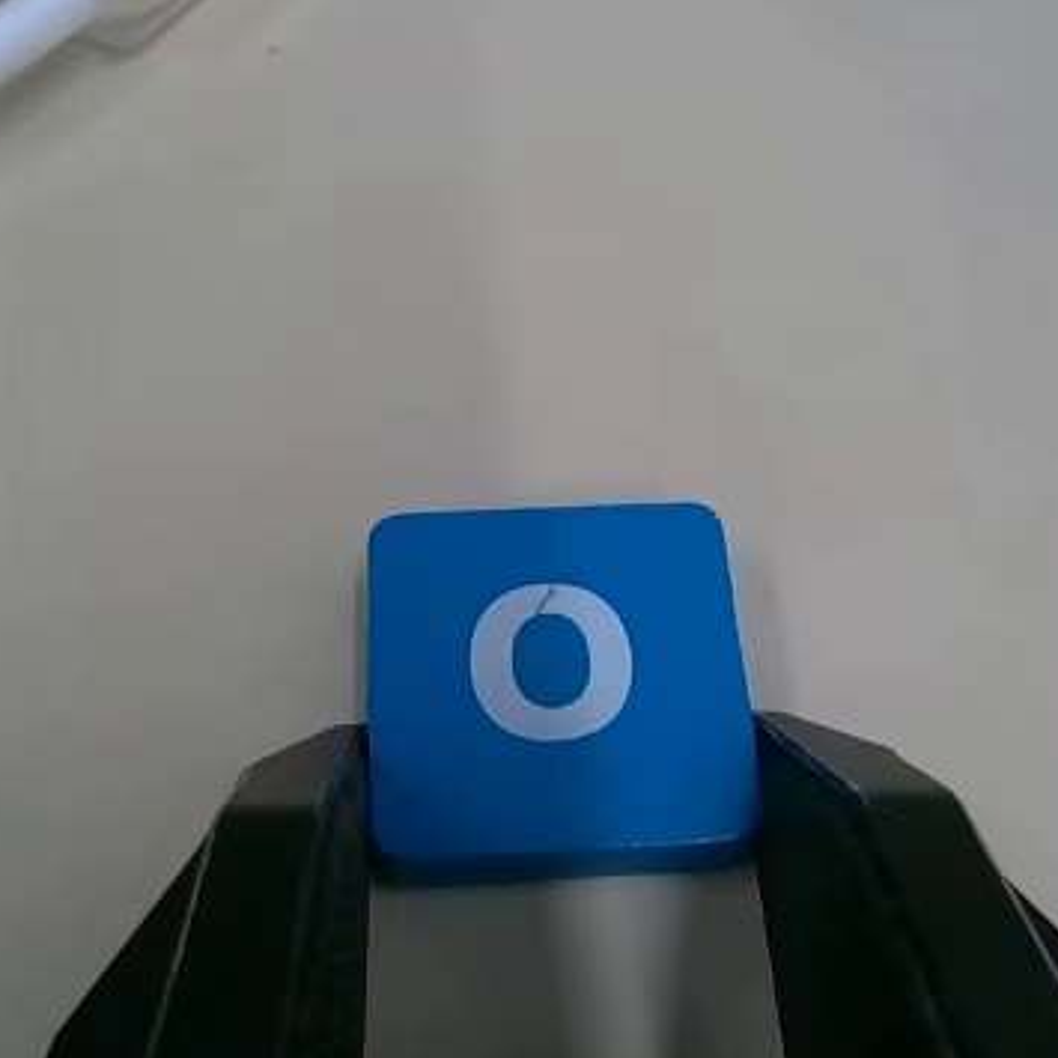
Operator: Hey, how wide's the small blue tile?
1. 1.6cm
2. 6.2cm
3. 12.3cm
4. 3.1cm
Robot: 4. 3.1cm
